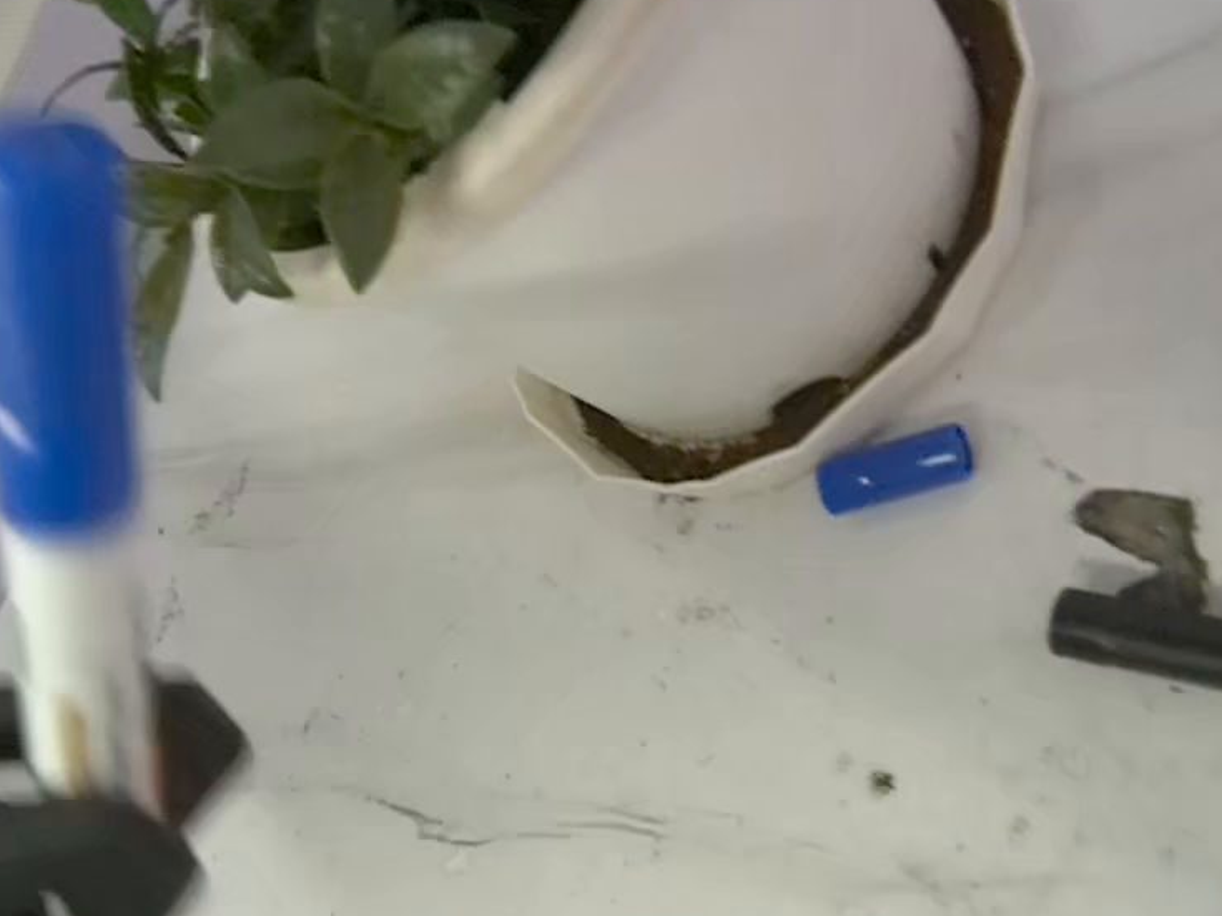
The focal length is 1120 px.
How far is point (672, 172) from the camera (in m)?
0.217
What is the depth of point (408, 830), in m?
0.366
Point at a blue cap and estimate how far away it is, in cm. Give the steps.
Pixel: (37, 168)
Endpoints: (38, 118), (58, 530)
Apparent span = √((58 − 38)² + (530 − 118)²) = 412 px
Actual span ≈ 3.4 cm
Depth = focal length × actual span / apparent span = 1120 × 3.4 / 412 = 9.2 cm
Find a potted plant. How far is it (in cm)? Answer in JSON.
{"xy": [546, 57], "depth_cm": 18.9}
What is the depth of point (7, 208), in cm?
8.9
